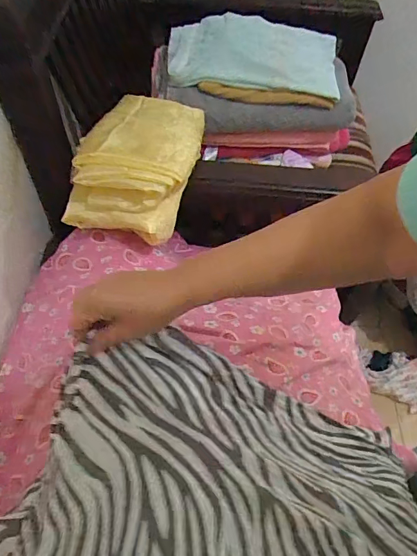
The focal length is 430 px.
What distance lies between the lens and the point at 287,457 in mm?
434

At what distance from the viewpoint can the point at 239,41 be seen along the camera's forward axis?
715 millimetres

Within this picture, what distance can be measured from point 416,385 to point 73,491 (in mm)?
922

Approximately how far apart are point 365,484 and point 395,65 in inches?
39.32

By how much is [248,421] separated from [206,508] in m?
0.099

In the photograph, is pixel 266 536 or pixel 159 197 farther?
pixel 159 197

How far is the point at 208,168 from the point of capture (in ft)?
2.150

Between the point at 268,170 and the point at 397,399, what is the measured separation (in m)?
0.736

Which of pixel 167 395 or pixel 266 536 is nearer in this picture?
pixel 266 536

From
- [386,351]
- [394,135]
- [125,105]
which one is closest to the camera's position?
[125,105]

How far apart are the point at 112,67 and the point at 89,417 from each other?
2.779ft

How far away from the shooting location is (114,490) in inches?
14.53

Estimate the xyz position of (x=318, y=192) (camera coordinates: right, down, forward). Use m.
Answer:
(0.172, -0.133, 0.674)

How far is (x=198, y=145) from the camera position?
2.205ft

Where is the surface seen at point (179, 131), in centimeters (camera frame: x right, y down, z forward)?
(-4.5, -22.5, 66.6)

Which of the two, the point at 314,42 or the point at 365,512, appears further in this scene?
the point at 314,42

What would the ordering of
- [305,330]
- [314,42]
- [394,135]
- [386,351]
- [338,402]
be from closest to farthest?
[338,402]
[305,330]
[314,42]
[386,351]
[394,135]

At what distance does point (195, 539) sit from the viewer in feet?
1.173

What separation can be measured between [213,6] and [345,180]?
2.038 ft

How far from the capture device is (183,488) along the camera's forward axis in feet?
1.237

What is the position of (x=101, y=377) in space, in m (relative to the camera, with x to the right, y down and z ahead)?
(-0.102, 0.095, 0.412)

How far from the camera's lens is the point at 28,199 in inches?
27.07

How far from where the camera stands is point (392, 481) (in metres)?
0.453
